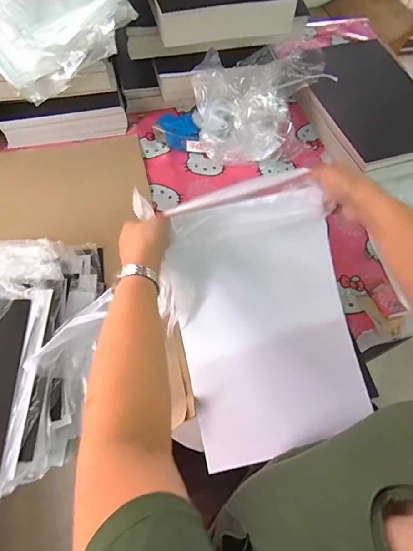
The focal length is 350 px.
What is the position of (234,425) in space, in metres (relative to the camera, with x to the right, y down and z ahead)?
(0.041, 0.223, 0.523)

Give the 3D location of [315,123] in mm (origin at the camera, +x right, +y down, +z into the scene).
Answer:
(250, -349, 806)

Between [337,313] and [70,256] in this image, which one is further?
[70,256]

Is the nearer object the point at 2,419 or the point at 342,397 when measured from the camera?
the point at 2,419

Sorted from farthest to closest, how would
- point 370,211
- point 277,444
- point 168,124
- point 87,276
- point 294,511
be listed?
point 168,124 > point 87,276 > point 277,444 > point 370,211 > point 294,511

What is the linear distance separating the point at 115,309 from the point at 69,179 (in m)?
0.441

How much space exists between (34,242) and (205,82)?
44.6 cm

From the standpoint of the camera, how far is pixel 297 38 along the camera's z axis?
720mm

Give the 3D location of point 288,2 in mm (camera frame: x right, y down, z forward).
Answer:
(149, -497, 639)

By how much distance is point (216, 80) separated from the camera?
0.694 meters

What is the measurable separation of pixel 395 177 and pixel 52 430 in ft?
2.479

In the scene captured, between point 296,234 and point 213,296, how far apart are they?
6.26 inches

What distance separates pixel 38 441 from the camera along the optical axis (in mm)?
456

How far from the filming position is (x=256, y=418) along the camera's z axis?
53.0 cm

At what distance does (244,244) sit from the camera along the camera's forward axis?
543 millimetres

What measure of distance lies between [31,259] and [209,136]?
389mm

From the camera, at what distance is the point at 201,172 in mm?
743

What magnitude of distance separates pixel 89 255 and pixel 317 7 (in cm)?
177.6

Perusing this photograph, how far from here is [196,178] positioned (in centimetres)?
73.6

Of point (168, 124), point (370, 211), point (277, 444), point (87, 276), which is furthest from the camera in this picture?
point (168, 124)

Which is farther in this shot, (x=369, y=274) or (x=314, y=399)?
(x=369, y=274)

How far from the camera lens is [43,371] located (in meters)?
0.485

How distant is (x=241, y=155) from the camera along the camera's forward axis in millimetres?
682
